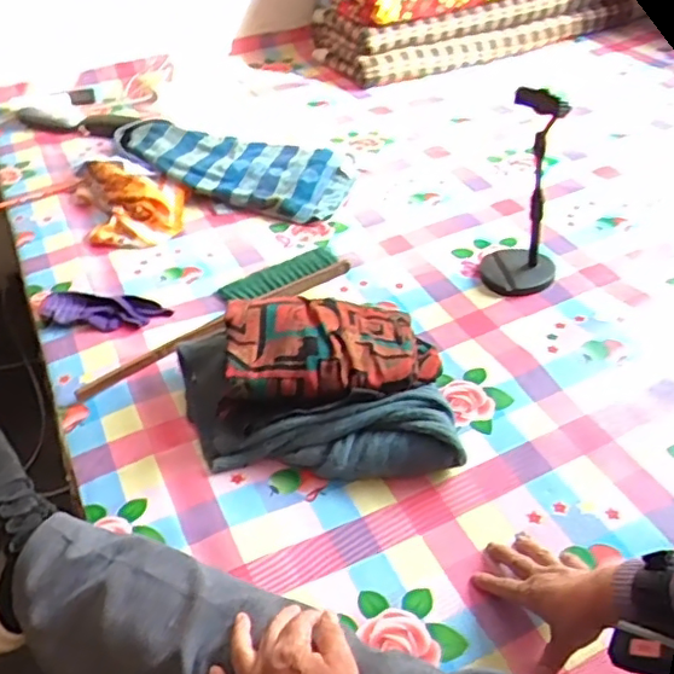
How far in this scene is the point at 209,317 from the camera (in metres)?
1.078

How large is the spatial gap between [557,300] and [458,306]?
0.506ft

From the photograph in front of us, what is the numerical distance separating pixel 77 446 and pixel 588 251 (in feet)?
2.791

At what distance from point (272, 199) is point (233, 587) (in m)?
0.792

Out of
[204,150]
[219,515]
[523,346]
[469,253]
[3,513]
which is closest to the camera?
[3,513]

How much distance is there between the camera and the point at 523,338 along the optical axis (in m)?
1.000

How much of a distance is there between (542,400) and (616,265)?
0.336 meters

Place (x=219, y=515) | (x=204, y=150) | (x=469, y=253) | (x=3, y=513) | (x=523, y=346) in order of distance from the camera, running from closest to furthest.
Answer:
(x=3, y=513)
(x=219, y=515)
(x=523, y=346)
(x=469, y=253)
(x=204, y=150)

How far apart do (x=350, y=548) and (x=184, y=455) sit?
24.6 cm

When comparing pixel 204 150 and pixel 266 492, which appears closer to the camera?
pixel 266 492

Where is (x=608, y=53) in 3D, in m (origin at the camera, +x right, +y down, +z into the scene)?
(0.664, -0.694, 1.667)

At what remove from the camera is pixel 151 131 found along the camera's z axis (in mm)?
1391

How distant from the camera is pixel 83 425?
913 mm

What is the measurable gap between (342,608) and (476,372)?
383mm

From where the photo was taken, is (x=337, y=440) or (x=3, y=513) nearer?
(x=3, y=513)

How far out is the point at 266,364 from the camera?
0.849m

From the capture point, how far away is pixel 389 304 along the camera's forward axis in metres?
1.069

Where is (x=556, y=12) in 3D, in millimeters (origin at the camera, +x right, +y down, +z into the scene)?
(551, -815, 1709)

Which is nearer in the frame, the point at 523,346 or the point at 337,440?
the point at 337,440

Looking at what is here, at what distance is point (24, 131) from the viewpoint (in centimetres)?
153.0

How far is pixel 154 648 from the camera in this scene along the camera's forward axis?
0.599 metres

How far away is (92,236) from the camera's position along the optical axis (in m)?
1.228

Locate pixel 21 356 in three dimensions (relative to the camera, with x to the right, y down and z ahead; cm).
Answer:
(-85.7, 5.4, 184.6)
